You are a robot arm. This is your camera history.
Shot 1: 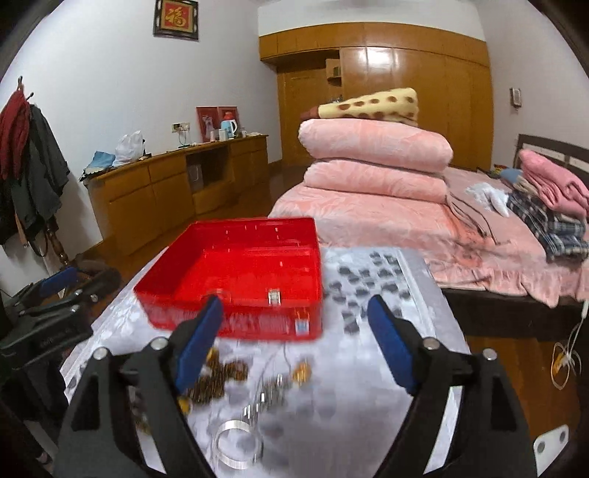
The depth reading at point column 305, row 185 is 1.0 meters.
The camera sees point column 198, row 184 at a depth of 1.9 meters.
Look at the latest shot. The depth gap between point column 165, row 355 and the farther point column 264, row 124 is 3.3 meters.
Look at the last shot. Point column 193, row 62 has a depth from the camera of 1.8 meters.
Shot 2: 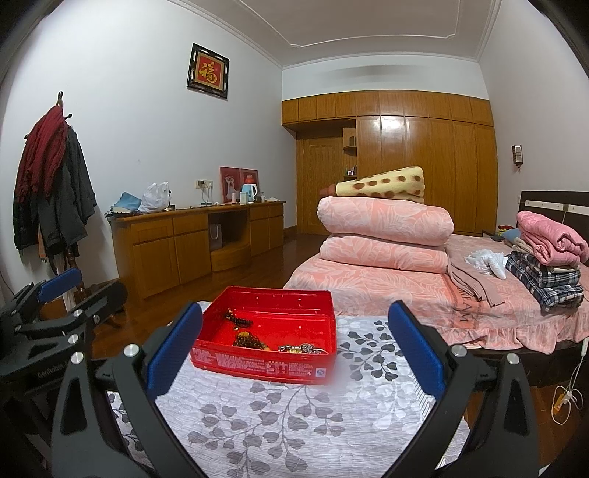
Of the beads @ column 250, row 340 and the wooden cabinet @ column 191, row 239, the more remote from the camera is the wooden cabinet.
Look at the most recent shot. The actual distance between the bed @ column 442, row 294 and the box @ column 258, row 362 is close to 0.7 meters.
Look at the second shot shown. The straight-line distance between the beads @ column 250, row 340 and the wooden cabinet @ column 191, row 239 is 1.6 meters.
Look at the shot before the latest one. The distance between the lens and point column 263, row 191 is 2.5 meters.
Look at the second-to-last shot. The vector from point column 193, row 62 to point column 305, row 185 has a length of 2.3 meters.
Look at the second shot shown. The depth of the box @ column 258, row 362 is 0.3 meters.
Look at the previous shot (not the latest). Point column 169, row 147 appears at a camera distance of 1.9 meters.
